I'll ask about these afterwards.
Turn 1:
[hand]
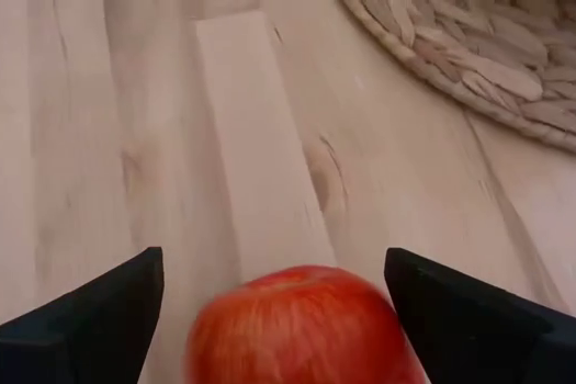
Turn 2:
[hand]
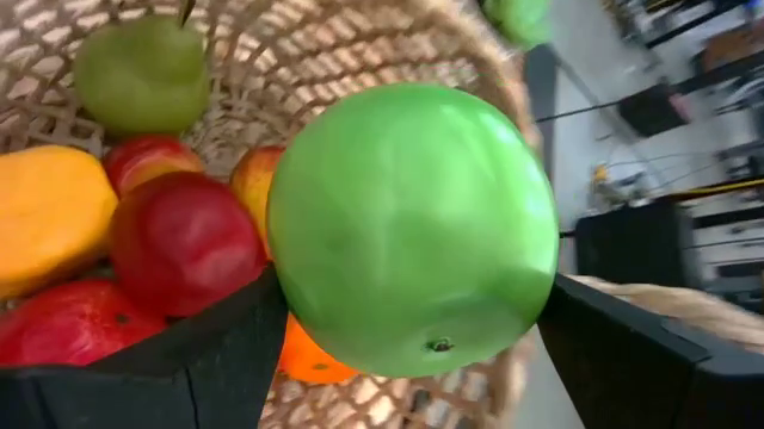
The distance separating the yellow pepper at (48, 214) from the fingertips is 20 centimetres.
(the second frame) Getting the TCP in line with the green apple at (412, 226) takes 0 centimetres to the left and 3 centimetres up.
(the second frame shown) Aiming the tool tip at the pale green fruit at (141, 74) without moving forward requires 16 centimetres to the left and 6 centimetres up.
